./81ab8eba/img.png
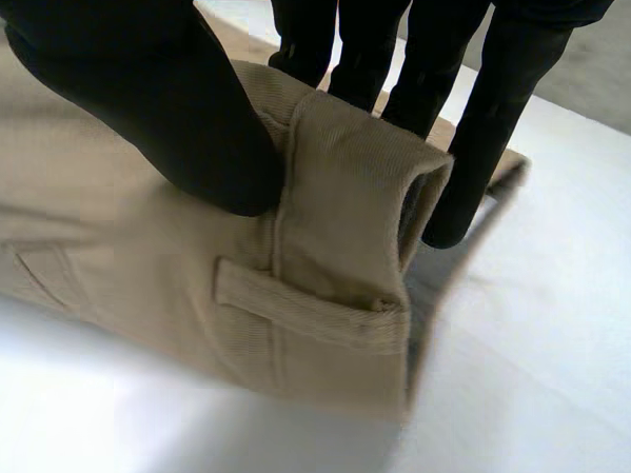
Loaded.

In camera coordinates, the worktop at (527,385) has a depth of 19.5 centimeters.
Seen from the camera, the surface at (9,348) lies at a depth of 16.6 centimeters.
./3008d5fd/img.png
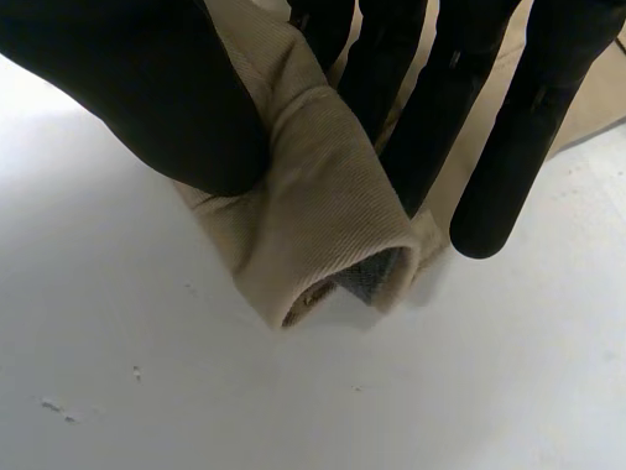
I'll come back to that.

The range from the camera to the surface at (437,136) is 13.9 centimeters.
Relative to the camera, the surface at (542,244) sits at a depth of 17.0 centimeters.
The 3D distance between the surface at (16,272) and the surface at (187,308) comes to 3.8 centimeters.
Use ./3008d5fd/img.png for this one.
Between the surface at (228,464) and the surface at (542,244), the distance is 12.7 centimeters.
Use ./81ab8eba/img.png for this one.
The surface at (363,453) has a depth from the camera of 16.1 centimeters.
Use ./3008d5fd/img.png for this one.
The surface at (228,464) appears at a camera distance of 11.0 centimeters.
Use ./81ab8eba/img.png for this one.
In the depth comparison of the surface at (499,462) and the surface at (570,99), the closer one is the surface at (499,462).
